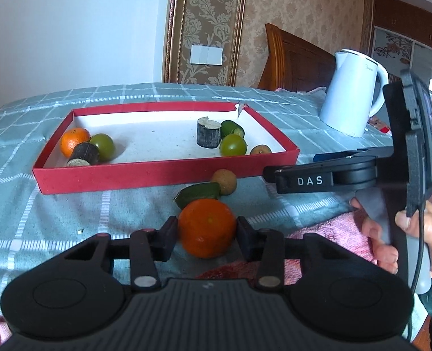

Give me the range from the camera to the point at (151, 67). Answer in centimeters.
83.3

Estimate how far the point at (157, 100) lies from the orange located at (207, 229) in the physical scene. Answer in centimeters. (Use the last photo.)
42.5

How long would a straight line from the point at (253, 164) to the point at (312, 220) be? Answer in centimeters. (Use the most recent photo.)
9.1

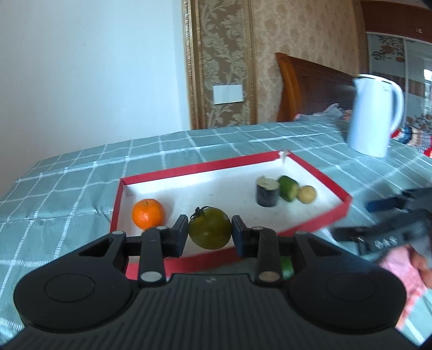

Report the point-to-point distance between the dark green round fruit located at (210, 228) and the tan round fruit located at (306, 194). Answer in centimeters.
20.1

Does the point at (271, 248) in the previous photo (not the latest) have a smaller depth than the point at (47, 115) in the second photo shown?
yes

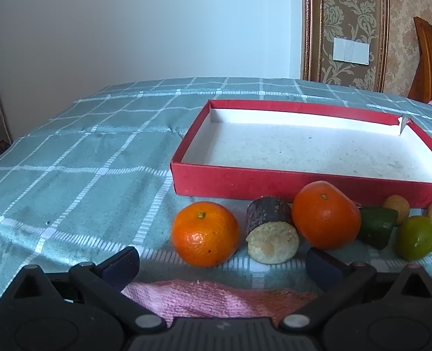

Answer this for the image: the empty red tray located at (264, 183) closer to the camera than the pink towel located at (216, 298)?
no

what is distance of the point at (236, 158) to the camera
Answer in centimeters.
27.3

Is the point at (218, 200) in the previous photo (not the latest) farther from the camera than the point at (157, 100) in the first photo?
no

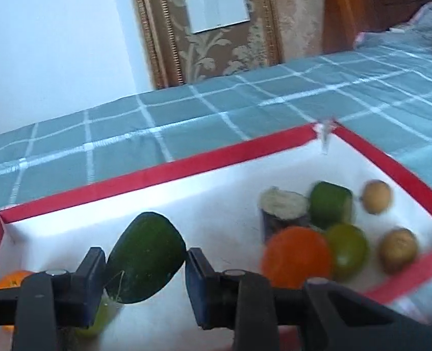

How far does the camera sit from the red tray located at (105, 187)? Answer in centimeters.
31.4

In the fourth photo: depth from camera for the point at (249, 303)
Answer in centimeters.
9.0

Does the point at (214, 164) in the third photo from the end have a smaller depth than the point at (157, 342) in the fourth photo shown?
no

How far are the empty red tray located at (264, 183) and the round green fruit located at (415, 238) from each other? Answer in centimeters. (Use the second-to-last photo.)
12.8

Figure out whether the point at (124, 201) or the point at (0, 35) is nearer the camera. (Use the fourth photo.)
point at (124, 201)

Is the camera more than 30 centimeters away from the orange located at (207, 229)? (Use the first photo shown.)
no

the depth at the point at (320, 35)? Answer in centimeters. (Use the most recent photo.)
118.0

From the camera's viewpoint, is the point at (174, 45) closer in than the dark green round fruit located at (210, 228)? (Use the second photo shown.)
no

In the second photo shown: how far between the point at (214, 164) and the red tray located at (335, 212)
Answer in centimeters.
21.7

